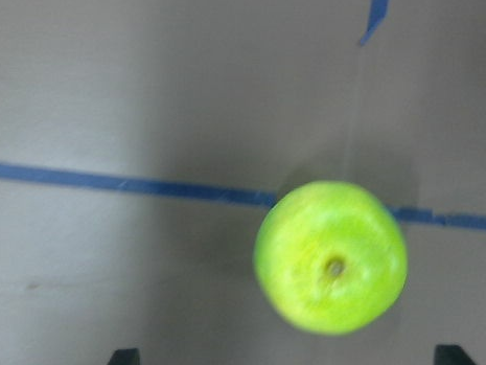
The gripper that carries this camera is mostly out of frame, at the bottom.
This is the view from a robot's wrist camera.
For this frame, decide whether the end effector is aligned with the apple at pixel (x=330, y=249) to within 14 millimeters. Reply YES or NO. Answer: NO.
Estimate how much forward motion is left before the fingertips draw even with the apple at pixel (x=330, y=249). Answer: 3.1 inches.
